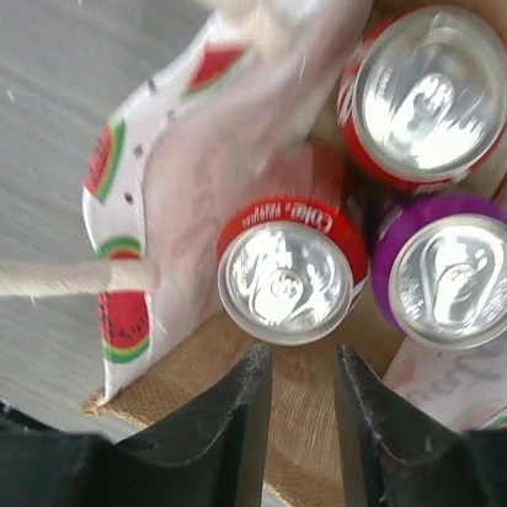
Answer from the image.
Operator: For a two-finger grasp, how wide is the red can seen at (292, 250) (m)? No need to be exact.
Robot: ~0.06 m
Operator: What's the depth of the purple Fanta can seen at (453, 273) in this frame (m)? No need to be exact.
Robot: ~0.19 m
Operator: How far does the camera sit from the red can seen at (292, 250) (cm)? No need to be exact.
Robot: ~19 cm
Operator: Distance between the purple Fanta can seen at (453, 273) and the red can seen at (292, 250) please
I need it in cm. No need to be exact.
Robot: ~6 cm
